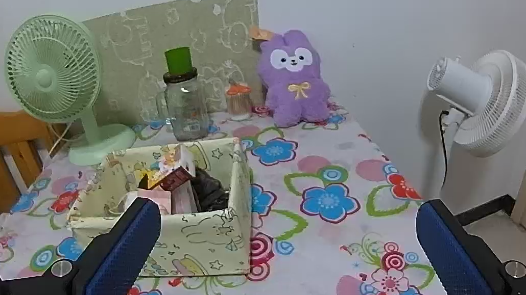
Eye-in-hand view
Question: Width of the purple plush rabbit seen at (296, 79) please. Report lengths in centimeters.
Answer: About 12.3 cm, judging by the image.

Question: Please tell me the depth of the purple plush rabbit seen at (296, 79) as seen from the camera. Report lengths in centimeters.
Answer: 64.0 cm.

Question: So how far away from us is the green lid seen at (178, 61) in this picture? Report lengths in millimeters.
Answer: Maybe 576 mm.

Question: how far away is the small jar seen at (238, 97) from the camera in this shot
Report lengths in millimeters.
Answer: Close to 666 mm.

